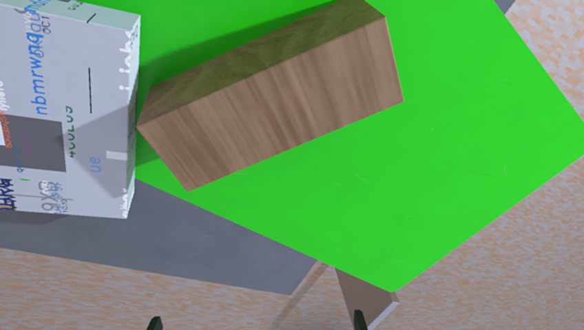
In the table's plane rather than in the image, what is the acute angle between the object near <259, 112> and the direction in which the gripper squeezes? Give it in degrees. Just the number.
21
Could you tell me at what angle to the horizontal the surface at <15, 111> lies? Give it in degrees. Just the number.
0
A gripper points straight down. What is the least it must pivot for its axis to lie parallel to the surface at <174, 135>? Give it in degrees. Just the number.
90
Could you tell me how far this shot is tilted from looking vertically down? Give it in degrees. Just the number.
38
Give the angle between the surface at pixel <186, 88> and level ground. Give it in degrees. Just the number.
90
